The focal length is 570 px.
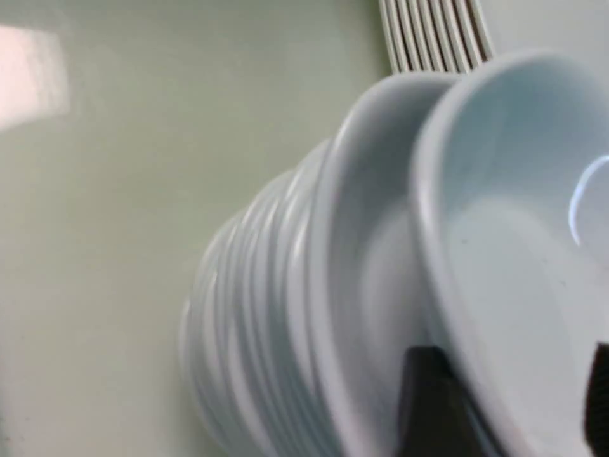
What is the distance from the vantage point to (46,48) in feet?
0.806

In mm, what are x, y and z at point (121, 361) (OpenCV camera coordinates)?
(-73, 53, 229)

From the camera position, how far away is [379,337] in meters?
0.157

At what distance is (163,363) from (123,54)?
0.135m

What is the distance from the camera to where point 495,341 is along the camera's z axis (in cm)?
16.1

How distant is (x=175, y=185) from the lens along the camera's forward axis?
254 mm

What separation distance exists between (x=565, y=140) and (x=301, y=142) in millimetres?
140

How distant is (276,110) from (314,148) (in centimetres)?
2.7

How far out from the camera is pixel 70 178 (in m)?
0.238

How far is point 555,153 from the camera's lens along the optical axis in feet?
0.584

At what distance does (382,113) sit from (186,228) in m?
0.118

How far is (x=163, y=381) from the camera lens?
23.3 cm

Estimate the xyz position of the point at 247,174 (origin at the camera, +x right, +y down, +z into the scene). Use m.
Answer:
(-0.027, -0.026, 0.273)

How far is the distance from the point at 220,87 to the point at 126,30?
0.047 m

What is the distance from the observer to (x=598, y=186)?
178 millimetres

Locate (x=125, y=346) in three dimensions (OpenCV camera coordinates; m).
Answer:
(-0.071, 0.047, 0.231)

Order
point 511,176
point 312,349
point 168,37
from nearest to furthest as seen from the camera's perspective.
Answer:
point 312,349 → point 511,176 → point 168,37

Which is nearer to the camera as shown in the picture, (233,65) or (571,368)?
(571,368)

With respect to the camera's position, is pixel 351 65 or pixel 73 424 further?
pixel 351 65

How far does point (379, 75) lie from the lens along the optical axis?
1.042ft

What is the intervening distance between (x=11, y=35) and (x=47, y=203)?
7.2 centimetres

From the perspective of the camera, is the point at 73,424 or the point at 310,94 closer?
the point at 73,424

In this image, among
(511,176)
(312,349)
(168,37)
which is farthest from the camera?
(168,37)
